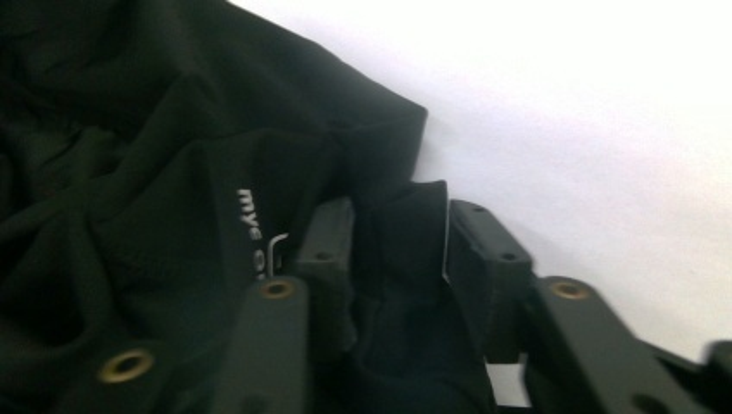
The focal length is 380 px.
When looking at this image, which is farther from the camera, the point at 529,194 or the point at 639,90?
the point at 639,90

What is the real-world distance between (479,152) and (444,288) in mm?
62

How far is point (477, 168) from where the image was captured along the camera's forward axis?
13.2 centimetres

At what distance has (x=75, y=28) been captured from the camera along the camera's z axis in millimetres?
166

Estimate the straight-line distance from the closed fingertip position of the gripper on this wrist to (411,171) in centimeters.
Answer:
2.1

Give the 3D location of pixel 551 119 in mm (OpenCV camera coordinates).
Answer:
(71, -33, 143)

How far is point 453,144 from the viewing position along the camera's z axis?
5.41 inches

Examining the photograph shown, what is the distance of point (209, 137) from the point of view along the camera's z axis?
0.13 metres

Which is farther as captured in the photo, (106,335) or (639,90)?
(639,90)

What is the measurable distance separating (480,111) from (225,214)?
0.10 m

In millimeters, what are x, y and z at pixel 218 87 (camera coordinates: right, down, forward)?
(-59, -48, 151)

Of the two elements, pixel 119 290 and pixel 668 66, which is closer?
pixel 119 290

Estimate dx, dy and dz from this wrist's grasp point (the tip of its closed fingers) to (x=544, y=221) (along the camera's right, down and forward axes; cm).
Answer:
(4.9, -0.2, 0.9)

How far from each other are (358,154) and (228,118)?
0.179 feet

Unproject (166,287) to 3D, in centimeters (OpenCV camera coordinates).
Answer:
(-5.4, 2.2, 10.1)

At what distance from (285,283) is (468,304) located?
4.0 centimetres

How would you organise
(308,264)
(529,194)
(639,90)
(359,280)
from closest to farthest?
(308,264), (359,280), (529,194), (639,90)

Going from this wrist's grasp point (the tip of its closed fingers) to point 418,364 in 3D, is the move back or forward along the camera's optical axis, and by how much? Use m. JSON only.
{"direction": "back", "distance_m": 0.028}

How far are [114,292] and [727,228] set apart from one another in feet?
0.60

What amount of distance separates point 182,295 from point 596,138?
148 millimetres

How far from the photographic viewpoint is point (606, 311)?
6.1cm

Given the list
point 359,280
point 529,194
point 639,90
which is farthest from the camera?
point 639,90

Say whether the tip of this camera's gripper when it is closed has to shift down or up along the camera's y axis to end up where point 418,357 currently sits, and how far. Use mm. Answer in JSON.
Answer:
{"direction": "down", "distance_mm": 28}

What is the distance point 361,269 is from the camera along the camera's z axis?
9.7cm

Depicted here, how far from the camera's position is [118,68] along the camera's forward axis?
16.0 cm

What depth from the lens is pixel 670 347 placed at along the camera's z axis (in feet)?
0.34

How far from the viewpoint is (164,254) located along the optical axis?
0.348 ft
